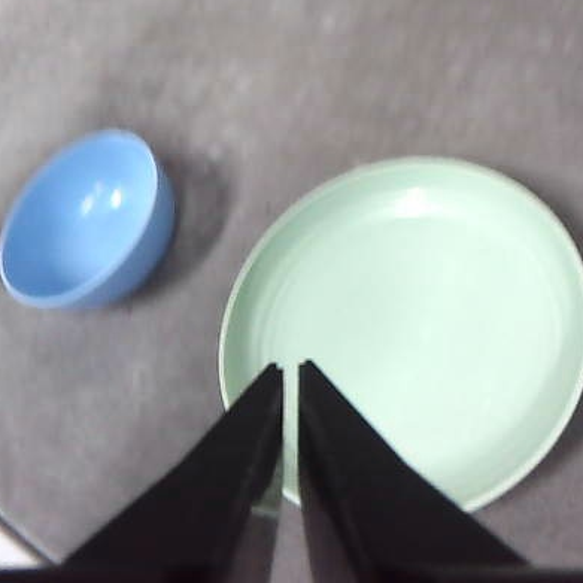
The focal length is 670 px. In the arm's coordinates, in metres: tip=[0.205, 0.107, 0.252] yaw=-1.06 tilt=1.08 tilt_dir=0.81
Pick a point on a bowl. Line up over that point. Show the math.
Bowl: pixel (85, 221)
Where the gripper would land: (548, 574)
Offset right in the image ~ -0.284 m
Offset up in the image ~ 0.258 m
Image right, in the arm's axes = (cos(yaw), sin(yaw)) = (cos(-1.06), sin(-1.06)) = (0.489, -0.872)
Image up, in the arm's axes = (-sin(yaw), cos(yaw)) = (0.872, 0.489)
Move = offset right * image right + offset up * image up = -0.284 * (0.489, -0.872) + 0.258 * (0.872, 0.489) = (0.086, 0.374) m
Target = tip + move = (0.205, 0.107) + (0.086, 0.374) = (0.291, 0.481) m
Length of the move = sqrt(0.086**2 + 0.374**2) = 0.384 m
Lined up to begin with (within 0.02 m)? 0.384 >= 0.02, so no
